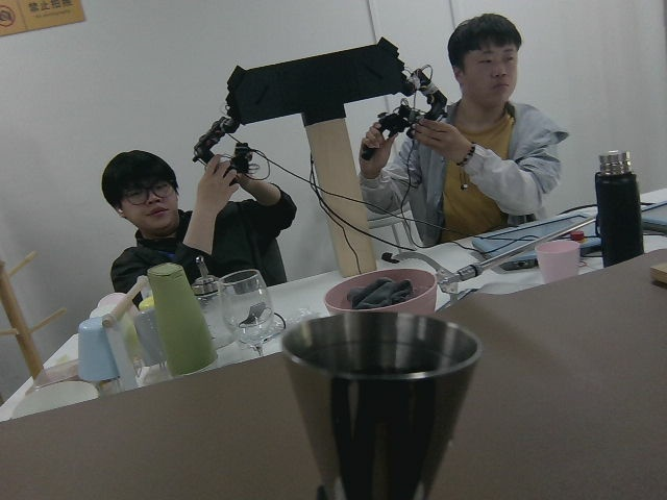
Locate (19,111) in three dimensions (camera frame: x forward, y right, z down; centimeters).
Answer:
(216.7, -141.5, -63.3)

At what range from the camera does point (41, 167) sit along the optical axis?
7.325 ft

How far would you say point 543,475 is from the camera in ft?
1.134

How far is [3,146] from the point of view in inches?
85.92

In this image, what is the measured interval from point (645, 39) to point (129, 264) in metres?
2.547

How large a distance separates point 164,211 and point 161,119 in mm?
1167

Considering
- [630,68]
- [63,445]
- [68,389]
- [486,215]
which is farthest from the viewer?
[630,68]

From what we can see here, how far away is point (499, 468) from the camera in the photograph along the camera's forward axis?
0.362 m

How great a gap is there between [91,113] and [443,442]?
2.493 meters

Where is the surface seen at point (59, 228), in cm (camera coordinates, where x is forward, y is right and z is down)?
(230.1, -130.3, -11.5)

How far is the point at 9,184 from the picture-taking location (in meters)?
2.219

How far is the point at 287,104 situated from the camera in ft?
3.776

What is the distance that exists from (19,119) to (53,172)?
266 millimetres

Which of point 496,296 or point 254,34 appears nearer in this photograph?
point 496,296

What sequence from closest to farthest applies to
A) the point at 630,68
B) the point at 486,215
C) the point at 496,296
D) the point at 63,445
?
the point at 63,445
the point at 496,296
the point at 486,215
the point at 630,68

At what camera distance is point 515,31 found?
132.8 cm

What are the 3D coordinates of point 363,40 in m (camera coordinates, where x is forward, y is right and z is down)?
(2.402, 0.144, -1.055)

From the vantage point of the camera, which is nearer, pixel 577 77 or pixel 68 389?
pixel 68 389

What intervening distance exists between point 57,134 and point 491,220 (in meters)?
1.947

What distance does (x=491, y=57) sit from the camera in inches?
52.31

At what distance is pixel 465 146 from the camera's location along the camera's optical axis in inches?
49.40

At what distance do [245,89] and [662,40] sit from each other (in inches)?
89.25
